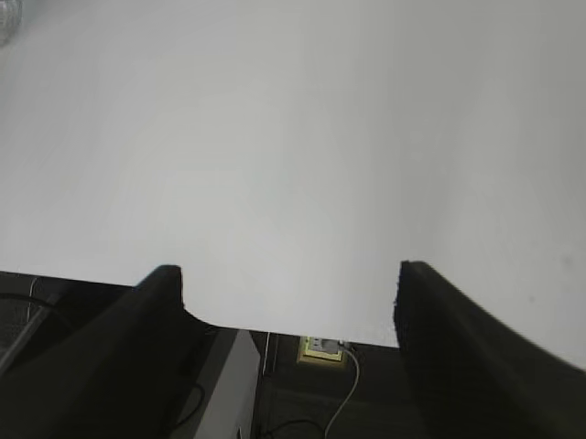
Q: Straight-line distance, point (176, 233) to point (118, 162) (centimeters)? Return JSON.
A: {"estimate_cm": 7.1}
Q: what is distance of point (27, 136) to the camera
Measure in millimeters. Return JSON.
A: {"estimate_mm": 354}
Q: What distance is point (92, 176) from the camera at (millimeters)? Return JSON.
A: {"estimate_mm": 355}
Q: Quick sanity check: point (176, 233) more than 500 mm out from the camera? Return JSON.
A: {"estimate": false}
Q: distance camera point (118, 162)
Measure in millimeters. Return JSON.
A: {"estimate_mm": 354}
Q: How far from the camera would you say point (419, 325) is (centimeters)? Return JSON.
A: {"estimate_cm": 10.3}
